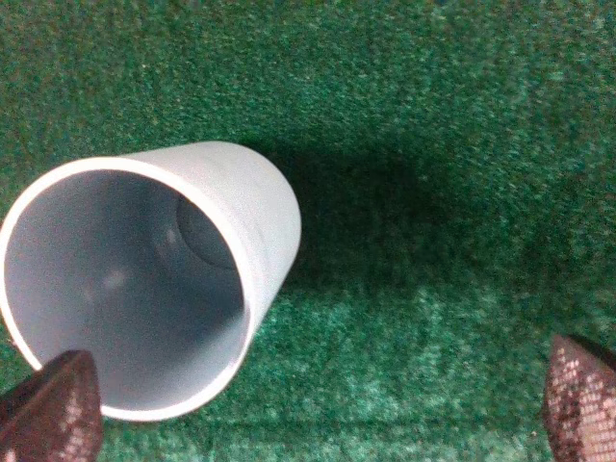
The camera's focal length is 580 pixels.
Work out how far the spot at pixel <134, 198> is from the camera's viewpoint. The spot at pixel <134, 198> sits about 0.226 meters away.
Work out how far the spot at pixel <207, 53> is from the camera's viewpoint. The spot at pixel <207, 53> sits about 0.245 meters away.
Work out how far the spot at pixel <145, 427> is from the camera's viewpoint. The spot at pixel <145, 427> sits about 0.292 meters away.
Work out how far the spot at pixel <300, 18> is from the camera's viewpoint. The spot at pixel <300, 18> sits about 0.237 meters away.
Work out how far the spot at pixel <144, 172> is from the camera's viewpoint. The spot at pixel <144, 172> sits about 0.150 meters away.
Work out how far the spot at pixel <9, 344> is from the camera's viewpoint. The spot at pixel <9, 344> sits about 0.293 meters away.
